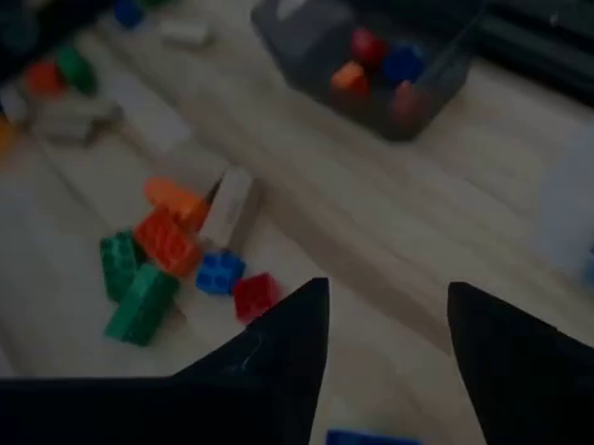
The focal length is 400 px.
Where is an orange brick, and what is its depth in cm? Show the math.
Position in the image: (349, 80)
Edge pixels: (335, 73), (367, 80)
Span in the image = sqrt((367 - 335)^2 + (80 - 73)^2) = 33 px
Actual span ≈ 3.2 cm
Depth = focal length * actual span / span in the image = 400 * 3.2 / 33 = 38.8 cm
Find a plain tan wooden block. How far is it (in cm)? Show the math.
Position in the image: (236, 199)
Edge pixels: (213, 201), (254, 217)
Span in the image = sqrt((254 - 213)^2 + (217 - 201)^2) = 44 px
Actual span ≈ 4.3 cm
Depth = focal length * actual span / span in the image = 400 * 4.3 / 44 = 39.1 cm
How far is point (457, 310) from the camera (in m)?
0.102
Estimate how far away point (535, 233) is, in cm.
33.1
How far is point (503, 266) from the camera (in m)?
0.324
